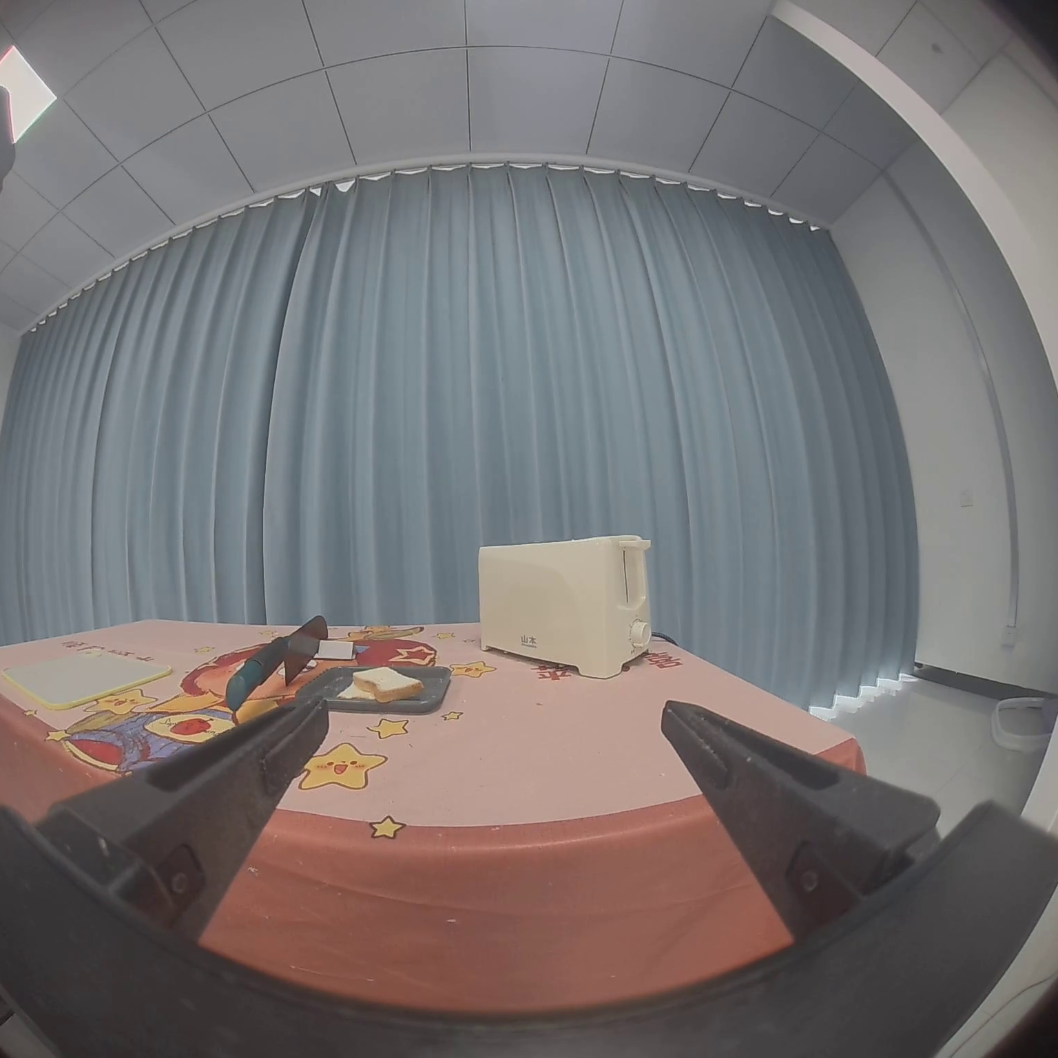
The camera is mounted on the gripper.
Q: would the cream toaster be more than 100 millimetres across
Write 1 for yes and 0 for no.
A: 1
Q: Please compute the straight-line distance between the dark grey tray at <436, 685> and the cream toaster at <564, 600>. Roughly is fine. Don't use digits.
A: One hundred seventy-six millimetres
